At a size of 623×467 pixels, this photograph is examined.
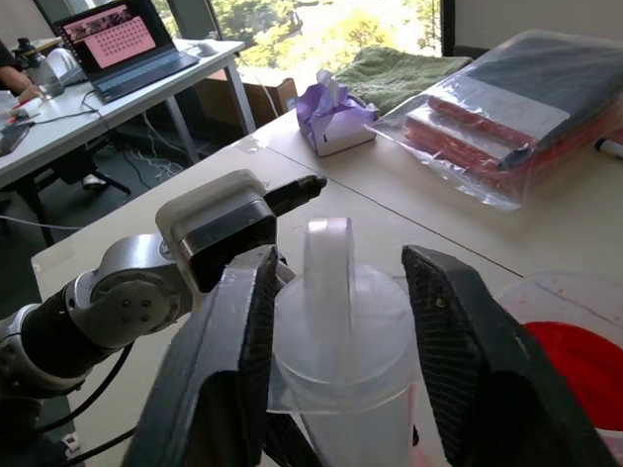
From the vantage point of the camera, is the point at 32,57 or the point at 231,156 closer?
the point at 231,156

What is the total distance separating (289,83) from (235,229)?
1.35m

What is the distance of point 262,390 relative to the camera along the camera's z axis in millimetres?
72

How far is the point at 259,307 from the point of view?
7.2 cm

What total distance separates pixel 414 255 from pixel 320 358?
3.7cm

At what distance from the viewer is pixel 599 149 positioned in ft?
1.46

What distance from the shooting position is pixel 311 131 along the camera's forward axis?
583 millimetres

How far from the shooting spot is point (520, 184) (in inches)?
15.99

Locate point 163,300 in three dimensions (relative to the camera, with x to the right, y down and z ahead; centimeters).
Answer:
(-8.9, 4.0, 23.5)

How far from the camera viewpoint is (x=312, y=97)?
1.970ft

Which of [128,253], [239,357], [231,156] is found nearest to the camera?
[239,357]

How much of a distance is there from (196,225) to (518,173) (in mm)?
379

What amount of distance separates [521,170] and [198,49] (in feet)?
3.87

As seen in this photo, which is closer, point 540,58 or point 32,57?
point 540,58

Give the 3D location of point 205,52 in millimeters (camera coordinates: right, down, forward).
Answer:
(-340, -578, 1242)

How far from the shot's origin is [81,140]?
101.5 cm

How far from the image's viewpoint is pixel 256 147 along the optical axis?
65.2 cm

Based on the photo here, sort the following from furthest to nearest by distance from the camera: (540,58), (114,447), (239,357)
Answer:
(540,58), (114,447), (239,357)

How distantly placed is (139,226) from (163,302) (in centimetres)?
37.6

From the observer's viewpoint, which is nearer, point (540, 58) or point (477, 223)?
point (477, 223)

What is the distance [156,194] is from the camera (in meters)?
0.63

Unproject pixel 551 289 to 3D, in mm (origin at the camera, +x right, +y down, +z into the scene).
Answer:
(139, 33, 226)

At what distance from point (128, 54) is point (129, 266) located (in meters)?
1.25
